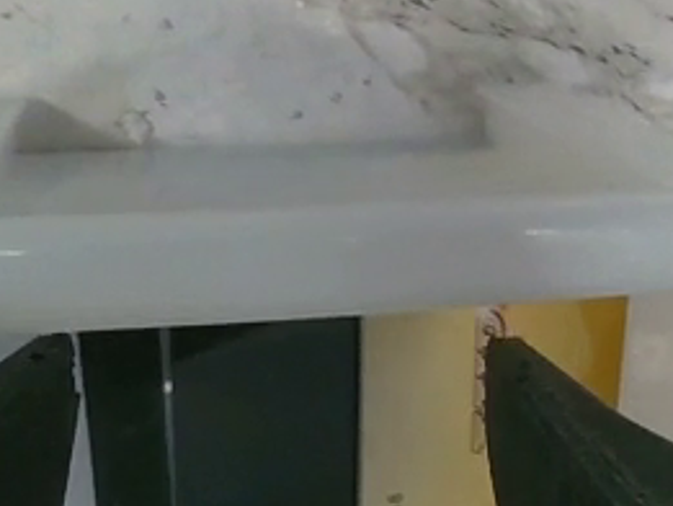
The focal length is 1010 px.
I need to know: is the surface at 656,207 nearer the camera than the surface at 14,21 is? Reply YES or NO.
YES.
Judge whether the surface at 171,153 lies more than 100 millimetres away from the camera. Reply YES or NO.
YES.
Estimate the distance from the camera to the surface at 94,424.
About 168 millimetres.
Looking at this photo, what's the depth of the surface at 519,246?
About 103 millimetres.
